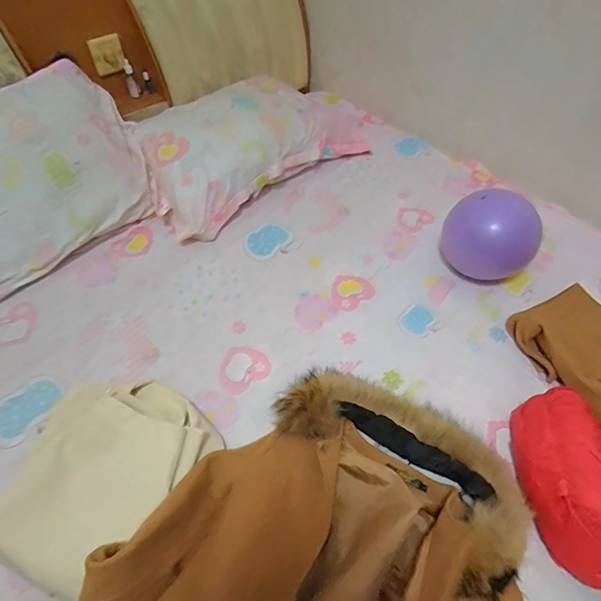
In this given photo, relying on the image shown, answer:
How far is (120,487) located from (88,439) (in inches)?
3.73

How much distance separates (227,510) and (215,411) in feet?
0.63

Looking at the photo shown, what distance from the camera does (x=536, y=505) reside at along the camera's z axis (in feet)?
2.02

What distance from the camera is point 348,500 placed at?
25.58 inches

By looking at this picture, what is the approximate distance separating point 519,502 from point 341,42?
1485mm

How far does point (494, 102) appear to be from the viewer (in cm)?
129.7

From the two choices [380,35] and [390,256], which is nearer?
[390,256]

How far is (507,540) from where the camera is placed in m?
0.53

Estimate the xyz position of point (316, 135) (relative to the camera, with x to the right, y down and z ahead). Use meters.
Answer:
(0.046, -0.480, 1.162)

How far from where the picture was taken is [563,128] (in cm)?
118.9

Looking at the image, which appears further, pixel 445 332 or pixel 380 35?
pixel 380 35

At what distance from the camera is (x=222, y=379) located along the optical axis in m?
0.78

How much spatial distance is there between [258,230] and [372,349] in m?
0.44

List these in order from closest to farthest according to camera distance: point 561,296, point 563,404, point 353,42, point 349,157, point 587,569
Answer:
point 587,569 → point 563,404 → point 561,296 → point 349,157 → point 353,42

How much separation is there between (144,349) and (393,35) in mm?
1291

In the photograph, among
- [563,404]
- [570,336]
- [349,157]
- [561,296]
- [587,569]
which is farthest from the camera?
[349,157]

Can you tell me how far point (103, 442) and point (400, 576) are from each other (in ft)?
1.57

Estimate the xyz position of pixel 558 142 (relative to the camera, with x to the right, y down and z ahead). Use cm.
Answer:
(77.8, -47.5, 120.5)

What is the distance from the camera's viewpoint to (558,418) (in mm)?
659

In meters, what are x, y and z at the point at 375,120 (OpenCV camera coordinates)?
(0.271, -0.647, 1.441)

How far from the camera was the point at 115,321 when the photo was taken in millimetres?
860

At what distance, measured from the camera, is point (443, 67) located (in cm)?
133.9

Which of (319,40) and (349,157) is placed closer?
(349,157)
